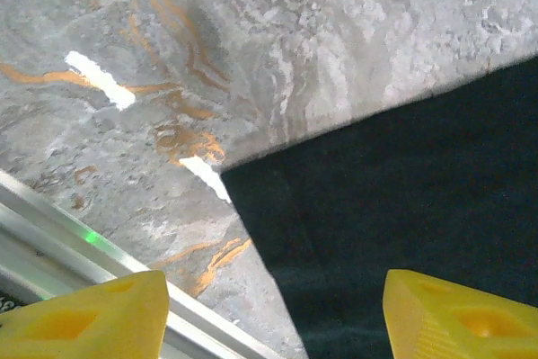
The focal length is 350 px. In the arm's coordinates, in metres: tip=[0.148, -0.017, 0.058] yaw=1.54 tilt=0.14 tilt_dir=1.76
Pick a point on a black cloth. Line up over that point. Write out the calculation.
Black cloth: at (432, 187)
Where the gripper would land: (258, 197)
Error right in the picture ≈ 0.070 m
Error up in the picture ≈ 0.001 m
Picture right, in the arm's axes = (cos(yaw), sin(yaw)) = (cos(1.54), sin(1.54)) = (0.031, 1.000)
Picture up, in the arm's axes = (-sin(yaw), cos(yaw)) = (-1.000, 0.031)
Move = error right × picture right + error up × picture up = 0.070 × (0.031, 1.000) + 0.001 × (-1.000, 0.031) = (0.001, 0.070) m
Goal = tip + move = (0.148, -0.017) + (0.001, 0.070) = (0.149, 0.053) m
Length of the move = √(0.001² + 0.070²) = 0.070 m
Lined up before the move (within 0.02 m)? 0.070 ≥ 0.02, so no
